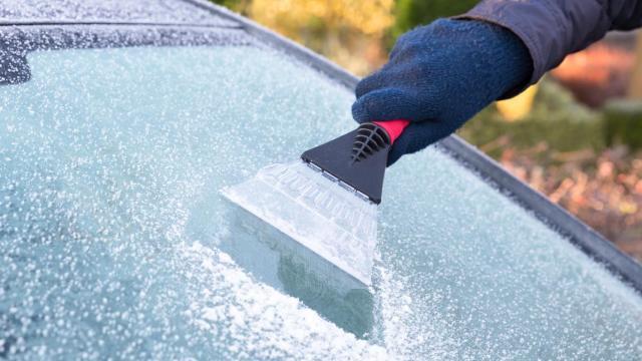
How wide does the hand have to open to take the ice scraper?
around 102 millimetres
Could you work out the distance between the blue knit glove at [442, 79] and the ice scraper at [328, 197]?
around 117 millimetres
